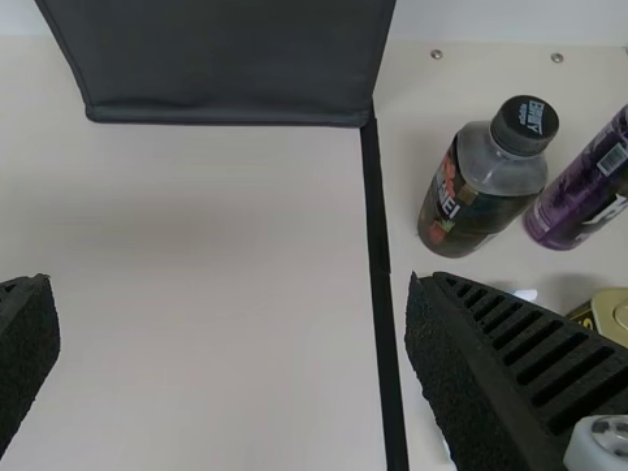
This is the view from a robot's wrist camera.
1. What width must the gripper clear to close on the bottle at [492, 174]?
Roughly 7.3cm
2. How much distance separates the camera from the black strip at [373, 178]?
Roughly 52.1cm
